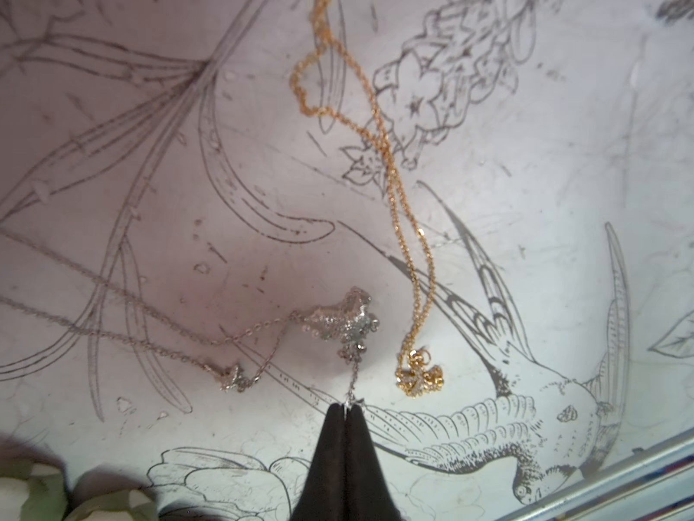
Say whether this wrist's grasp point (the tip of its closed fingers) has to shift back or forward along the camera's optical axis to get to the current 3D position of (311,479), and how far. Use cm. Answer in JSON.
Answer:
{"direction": "back", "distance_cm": 3.0}

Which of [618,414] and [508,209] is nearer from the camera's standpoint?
[508,209]

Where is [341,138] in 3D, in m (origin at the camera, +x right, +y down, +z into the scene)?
(-0.002, -0.032, 0.081)

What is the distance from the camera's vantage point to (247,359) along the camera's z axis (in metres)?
0.106

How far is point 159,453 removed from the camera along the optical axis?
12.1 cm

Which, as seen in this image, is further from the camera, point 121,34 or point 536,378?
point 536,378

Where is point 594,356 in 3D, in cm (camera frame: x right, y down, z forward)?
(9.6, 3.5, 11.3)

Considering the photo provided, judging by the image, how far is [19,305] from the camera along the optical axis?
94 mm

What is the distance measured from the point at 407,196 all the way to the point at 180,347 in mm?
91

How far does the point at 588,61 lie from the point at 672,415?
14.4 cm

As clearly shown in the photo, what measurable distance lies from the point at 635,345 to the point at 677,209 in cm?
5.0

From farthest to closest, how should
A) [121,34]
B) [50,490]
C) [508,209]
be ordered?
1. [50,490]
2. [508,209]
3. [121,34]

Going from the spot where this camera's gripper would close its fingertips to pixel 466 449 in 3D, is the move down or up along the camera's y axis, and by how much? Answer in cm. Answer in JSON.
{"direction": "down", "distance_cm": 2.8}

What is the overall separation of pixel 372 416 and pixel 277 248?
7.5cm

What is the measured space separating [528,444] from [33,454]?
0.675 feet

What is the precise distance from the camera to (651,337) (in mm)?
111

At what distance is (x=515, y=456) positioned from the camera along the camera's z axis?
0.131m

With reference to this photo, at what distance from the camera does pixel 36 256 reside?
0.089 metres

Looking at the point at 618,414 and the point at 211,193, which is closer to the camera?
the point at 211,193

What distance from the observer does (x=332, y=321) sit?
102 mm

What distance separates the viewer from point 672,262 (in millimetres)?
100

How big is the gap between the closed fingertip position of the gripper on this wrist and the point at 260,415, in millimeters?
40

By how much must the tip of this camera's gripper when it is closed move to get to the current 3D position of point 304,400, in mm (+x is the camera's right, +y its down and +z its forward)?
(-16, 2, 18)

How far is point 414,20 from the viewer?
72mm

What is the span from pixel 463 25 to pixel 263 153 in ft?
0.197

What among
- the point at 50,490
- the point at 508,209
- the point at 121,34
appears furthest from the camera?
the point at 50,490

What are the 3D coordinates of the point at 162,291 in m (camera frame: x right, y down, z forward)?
(-0.060, 0.010, 0.095)
